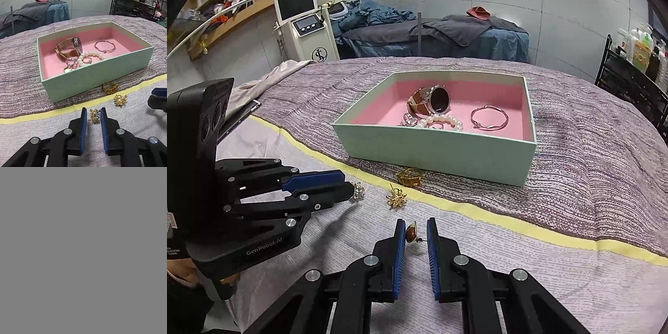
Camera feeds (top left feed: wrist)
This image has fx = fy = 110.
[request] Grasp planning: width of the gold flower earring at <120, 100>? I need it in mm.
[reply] About 19 millimetres across.
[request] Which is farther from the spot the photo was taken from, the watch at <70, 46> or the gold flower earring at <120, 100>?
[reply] Probably the watch.
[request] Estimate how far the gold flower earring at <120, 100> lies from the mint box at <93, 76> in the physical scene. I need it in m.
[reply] approx 0.052 metres
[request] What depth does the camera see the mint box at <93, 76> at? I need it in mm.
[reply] The depth is 155 millimetres.
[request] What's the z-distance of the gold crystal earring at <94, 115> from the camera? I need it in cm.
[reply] Its depth is about 14.0 centimetres.
